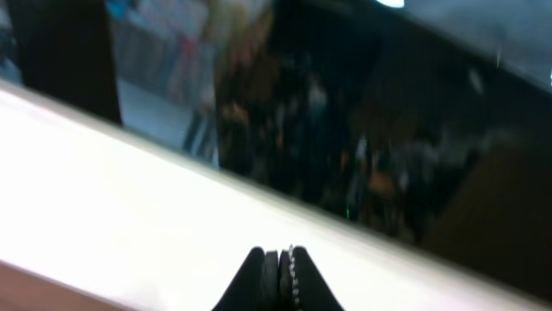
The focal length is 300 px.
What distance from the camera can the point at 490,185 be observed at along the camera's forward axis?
0.659m

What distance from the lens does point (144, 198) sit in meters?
0.611

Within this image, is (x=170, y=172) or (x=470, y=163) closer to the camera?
(x=170, y=172)

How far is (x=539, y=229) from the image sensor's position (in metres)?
0.677

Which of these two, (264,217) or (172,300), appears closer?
(264,217)

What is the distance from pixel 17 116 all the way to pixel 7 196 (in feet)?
0.567

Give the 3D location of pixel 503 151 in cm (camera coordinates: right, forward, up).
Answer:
(50.1, 64.1, 0.8)

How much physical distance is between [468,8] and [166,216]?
0.739 metres

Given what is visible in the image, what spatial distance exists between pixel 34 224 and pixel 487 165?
0.988m

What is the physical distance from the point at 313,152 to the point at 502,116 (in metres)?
0.410

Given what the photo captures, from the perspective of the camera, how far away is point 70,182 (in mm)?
604

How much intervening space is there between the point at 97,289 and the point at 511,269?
968mm

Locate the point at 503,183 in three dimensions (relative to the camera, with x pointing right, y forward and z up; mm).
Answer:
(514, 657, -62)

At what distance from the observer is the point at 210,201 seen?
2.007 feet

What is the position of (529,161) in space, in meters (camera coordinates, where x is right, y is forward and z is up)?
(0.560, 0.642, -0.012)

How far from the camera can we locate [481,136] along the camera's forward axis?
63.5 centimetres

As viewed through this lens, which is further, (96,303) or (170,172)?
(96,303)

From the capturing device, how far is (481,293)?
662mm

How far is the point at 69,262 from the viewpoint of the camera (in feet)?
2.113

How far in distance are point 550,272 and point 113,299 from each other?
1.026 meters

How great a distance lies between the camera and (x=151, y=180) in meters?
0.602
